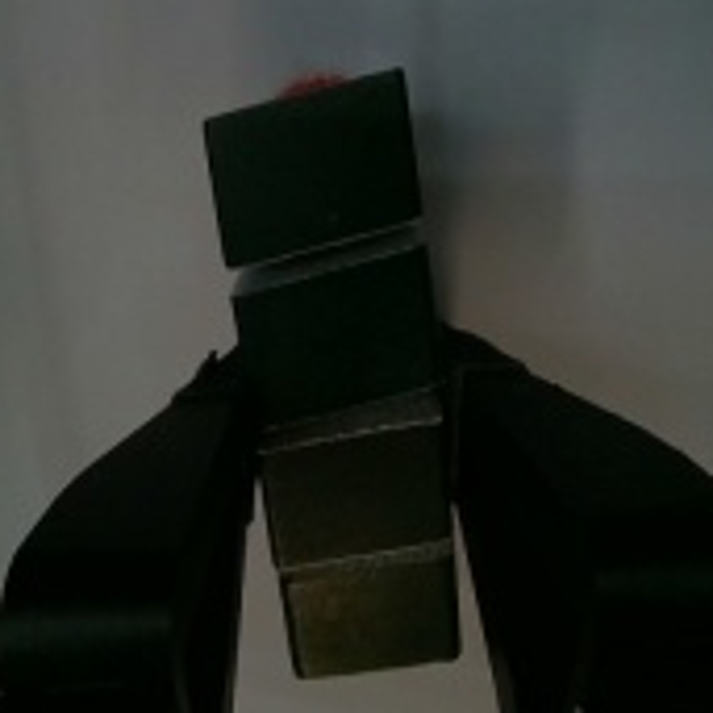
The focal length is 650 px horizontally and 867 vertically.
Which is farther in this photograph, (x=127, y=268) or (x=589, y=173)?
(x=127, y=268)

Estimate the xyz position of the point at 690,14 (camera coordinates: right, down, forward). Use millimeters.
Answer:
(73, -56, 142)

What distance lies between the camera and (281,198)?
0.348 ft

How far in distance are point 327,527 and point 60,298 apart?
137mm

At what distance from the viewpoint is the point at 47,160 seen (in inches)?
7.74

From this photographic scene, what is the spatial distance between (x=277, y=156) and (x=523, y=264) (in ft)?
0.27

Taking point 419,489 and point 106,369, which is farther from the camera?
point 106,369

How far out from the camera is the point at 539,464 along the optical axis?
89 mm

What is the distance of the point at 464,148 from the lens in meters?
0.16

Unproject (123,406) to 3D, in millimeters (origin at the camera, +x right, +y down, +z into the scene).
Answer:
(-78, 13, 215)

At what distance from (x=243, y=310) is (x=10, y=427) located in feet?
0.54

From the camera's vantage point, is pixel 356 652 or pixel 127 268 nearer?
pixel 356 652

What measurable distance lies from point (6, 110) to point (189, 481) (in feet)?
0.51

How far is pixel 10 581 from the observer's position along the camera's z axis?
7.2 centimetres

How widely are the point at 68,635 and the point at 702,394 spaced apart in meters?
0.15

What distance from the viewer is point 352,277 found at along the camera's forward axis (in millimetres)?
108

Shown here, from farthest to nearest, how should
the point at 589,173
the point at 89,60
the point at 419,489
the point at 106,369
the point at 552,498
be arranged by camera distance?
the point at 106,369, the point at 89,60, the point at 589,173, the point at 419,489, the point at 552,498

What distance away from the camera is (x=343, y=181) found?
0.347 ft

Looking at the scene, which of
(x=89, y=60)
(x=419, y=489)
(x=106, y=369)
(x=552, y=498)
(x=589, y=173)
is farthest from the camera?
(x=106, y=369)

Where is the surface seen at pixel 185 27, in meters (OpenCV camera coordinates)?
(-0.047, -0.068, 0.172)

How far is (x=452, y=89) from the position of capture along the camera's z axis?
160 millimetres

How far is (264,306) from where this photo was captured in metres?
0.11
